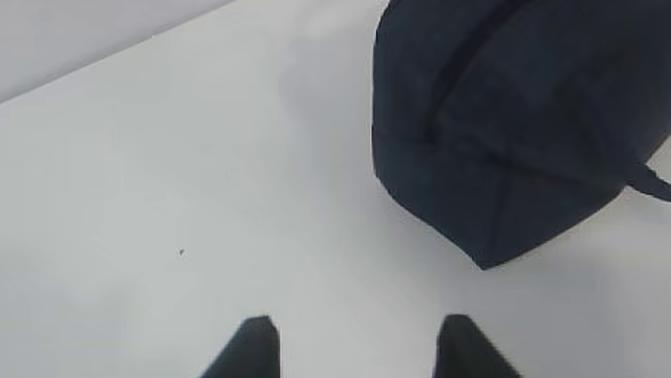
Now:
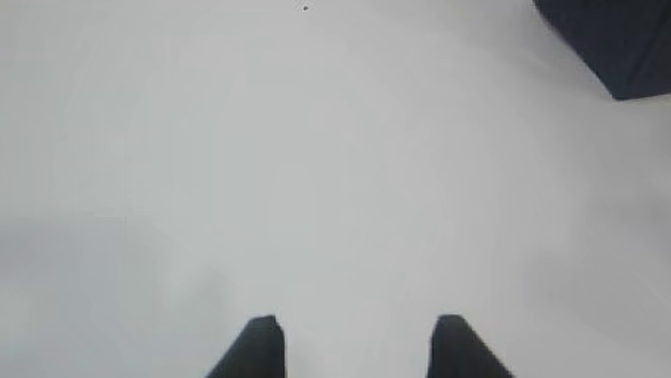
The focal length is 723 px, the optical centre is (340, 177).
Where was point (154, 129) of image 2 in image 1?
out of view
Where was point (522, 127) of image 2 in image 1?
[415, 335]
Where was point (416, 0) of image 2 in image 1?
[276, 215]
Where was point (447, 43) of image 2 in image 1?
[319, 258]
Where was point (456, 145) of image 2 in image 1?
[363, 377]
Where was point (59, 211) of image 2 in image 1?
out of view
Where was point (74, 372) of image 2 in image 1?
out of view
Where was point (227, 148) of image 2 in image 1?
out of view
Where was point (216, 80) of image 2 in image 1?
out of view
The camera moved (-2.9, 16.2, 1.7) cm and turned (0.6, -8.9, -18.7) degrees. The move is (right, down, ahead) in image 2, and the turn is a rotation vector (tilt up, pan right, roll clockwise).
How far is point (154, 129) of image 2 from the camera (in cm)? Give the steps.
In image 1: out of view, so can't triangulate
Depth ≈ 46.6 cm
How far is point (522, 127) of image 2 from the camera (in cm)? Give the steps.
In image 1: (415, 335)
Lens distortion: small
Corrected for the turn = (415, 335) rotated by (-0.6, 8.9, 18.7) degrees = (471, 381)
Parallax in y = 381 - 127 = 254 px
Pixels from centre = 381 - 177 = 204 px
Depth = (focal length * move down - pixels from centre * move ahead) / parallax = (723 * 16.2 - 204 * 1.7) / 254 = (11712.6 - 346.8) / 254 = 11365.8 / 254 = 44.7 cm
